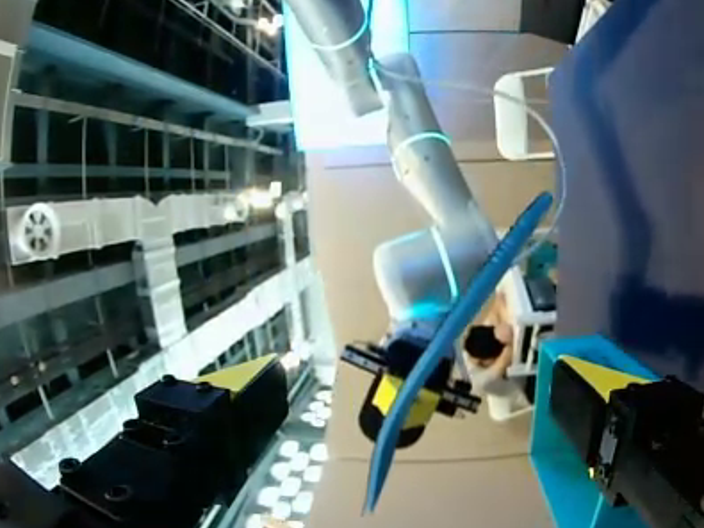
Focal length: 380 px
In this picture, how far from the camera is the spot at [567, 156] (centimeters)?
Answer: 79.2 cm
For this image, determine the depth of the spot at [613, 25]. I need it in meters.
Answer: 0.445 m
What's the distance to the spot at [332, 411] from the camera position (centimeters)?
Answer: 263.1 cm
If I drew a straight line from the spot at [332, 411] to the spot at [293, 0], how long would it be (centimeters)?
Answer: 265.3 cm
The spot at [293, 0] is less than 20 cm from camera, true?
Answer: no
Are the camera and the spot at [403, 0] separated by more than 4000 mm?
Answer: no
